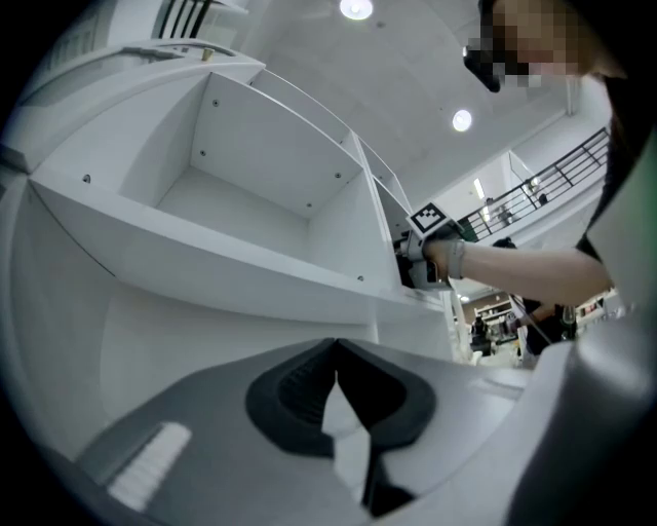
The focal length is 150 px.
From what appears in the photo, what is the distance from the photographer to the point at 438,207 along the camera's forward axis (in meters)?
0.25

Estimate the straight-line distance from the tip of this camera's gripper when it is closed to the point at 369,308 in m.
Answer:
0.14

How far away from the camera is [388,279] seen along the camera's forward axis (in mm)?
225

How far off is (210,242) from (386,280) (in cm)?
22.0

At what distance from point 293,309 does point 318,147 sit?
344mm

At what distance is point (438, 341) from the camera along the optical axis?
0.36 metres

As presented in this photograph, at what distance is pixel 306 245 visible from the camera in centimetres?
47.5

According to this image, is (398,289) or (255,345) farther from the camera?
(255,345)

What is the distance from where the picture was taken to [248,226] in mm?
366

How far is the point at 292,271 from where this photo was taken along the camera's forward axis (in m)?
0.12

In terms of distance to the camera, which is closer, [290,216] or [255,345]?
[255,345]

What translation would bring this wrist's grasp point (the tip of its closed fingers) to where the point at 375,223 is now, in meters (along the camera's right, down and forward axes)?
(0.075, -0.124, 0.166)

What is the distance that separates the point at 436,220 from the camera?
0.799 ft

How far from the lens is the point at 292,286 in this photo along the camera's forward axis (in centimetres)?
13.7

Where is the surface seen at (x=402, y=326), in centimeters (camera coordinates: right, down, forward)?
(24.0, 21.5, 46.3)

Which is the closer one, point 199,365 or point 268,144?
point 199,365

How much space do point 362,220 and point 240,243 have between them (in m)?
0.26

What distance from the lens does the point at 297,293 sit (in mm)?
156

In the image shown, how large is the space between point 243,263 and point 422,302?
1.018 feet

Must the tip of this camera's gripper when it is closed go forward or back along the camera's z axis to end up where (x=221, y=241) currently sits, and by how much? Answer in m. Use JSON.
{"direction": "back", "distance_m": 0.022}

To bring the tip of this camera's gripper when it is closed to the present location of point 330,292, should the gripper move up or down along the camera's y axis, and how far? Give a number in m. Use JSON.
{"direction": "up", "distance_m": 0.022}

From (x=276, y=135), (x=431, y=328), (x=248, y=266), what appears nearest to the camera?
(x=248, y=266)

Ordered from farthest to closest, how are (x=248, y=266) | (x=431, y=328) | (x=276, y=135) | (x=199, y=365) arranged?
(x=431, y=328) → (x=276, y=135) → (x=199, y=365) → (x=248, y=266)

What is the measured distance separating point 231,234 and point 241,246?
0.29 m

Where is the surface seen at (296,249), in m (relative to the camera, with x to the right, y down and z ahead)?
(-0.100, -0.036, 0.444)

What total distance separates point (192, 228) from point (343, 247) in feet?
0.92

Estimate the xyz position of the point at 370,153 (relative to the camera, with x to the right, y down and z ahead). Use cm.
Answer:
(17.1, -46.4, 57.6)
